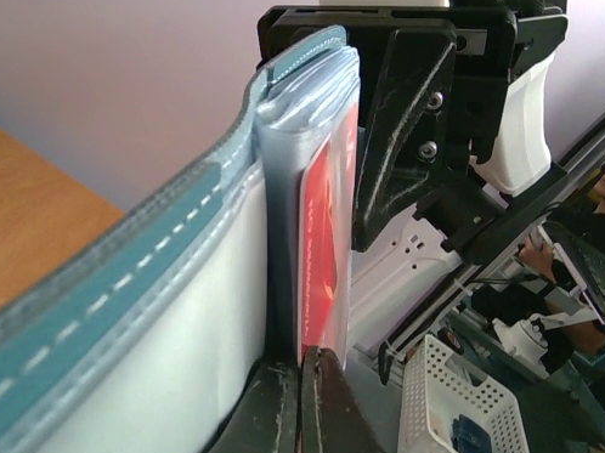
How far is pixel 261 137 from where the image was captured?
81 mm

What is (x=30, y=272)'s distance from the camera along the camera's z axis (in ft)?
1.85

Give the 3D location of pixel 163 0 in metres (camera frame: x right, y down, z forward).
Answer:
(-0.205, -0.334, 0.681)

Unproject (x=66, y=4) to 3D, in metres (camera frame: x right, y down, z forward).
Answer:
(-0.355, -0.334, 0.689)

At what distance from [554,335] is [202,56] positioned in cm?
126.9

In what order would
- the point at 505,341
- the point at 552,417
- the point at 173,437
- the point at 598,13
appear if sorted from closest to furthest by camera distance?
the point at 173,437
the point at 598,13
the point at 505,341
the point at 552,417

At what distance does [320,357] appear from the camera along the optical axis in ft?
0.29

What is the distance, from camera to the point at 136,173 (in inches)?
31.02

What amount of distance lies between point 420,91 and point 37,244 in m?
0.59

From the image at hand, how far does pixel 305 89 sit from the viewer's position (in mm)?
95

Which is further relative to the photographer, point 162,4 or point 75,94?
point 75,94

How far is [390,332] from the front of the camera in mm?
899

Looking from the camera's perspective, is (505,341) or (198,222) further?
(505,341)

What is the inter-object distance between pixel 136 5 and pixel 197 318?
743mm

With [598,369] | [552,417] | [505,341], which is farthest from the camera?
[598,369]

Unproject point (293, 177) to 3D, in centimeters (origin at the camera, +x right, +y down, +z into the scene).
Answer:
(-0.2, -0.9, 8.3)

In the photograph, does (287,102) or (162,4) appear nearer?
(287,102)

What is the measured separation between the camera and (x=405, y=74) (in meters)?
0.15

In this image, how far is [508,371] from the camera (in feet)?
4.41

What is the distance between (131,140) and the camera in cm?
76.6

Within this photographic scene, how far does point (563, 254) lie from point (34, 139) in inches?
33.49

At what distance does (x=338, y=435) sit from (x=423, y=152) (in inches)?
5.11
